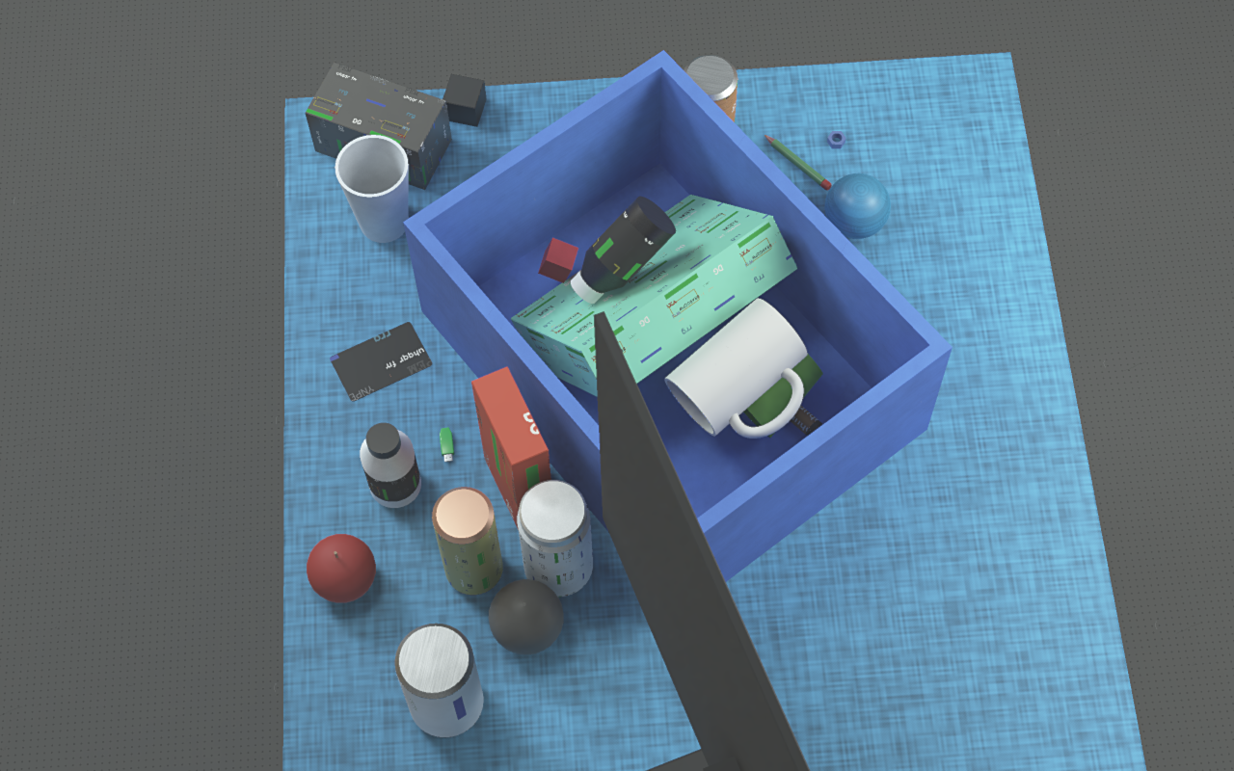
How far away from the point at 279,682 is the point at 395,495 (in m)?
0.79

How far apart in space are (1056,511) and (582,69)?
1.32 meters

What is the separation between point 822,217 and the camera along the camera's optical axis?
5.911 feet

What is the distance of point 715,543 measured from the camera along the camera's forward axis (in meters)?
1.72

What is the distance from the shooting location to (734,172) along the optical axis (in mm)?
1879

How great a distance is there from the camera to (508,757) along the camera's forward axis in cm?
176.1

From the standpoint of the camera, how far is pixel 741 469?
187.6 centimetres

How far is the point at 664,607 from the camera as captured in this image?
1563mm

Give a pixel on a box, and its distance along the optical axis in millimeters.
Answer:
[663,293], 1790 millimeters

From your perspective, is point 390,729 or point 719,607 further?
point 390,729

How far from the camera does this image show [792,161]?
6.629 feet

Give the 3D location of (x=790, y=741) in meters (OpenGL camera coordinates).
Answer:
(0.109, -0.224, -1.264)

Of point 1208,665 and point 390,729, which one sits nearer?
point 390,729

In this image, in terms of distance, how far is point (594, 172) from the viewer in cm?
194.5

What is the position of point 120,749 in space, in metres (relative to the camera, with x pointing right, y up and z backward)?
(-0.619, -0.454, -2.507)

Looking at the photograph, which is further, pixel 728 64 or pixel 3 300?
pixel 3 300

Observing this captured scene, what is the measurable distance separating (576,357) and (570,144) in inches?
8.53

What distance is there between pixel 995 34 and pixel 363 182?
1.32 meters

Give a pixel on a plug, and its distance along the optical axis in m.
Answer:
(446, 444), 1.888 m
